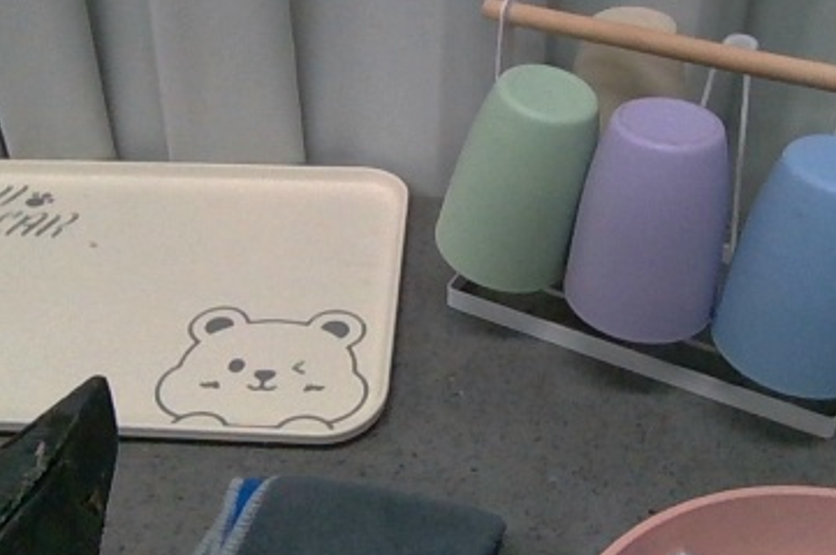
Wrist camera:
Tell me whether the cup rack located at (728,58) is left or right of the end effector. right
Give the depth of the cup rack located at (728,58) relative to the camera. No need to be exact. 0.49 m
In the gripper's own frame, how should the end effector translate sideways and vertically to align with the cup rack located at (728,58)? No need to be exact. right 0.17 m, down 0.11 m
